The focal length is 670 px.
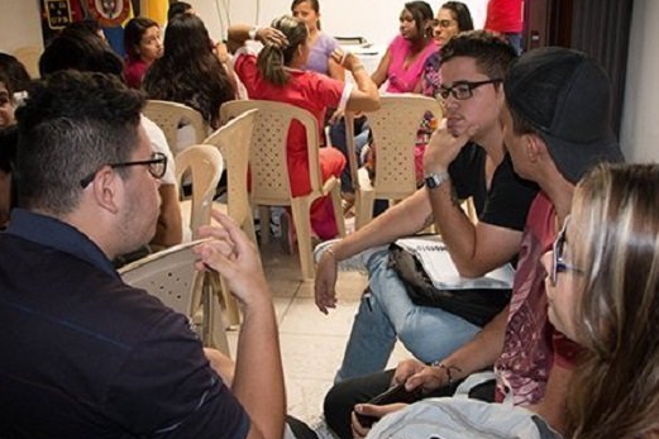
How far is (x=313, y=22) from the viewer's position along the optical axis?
4.95 meters

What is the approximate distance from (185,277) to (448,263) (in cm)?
72

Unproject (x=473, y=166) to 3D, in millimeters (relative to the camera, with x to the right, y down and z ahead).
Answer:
(455, -167, 2112)

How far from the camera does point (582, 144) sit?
1440mm

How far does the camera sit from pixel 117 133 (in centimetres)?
122

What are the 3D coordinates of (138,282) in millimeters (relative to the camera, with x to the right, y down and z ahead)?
(-439, 147, 1581)

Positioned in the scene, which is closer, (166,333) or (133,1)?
(166,333)

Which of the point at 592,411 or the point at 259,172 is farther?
the point at 259,172

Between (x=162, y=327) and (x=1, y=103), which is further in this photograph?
(x=1, y=103)

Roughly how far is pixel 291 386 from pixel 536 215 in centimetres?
137

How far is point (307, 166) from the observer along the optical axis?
353 cm

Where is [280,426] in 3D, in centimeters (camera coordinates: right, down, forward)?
(-8, 35, 113)

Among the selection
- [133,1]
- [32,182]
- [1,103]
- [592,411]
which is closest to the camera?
[592,411]

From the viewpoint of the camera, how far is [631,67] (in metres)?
2.34

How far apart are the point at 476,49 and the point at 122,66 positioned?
65.3 inches

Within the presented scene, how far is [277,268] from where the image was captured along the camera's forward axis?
373 centimetres

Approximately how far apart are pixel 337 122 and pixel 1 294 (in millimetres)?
3699

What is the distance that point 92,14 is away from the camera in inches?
239

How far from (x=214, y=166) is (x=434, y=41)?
2657mm

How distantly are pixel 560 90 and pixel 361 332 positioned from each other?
997 millimetres

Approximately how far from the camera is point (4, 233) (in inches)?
42.8

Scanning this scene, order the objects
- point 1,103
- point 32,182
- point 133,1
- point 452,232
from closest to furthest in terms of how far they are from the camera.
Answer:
1. point 32,182
2. point 452,232
3. point 1,103
4. point 133,1

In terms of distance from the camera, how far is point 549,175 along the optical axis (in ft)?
4.84
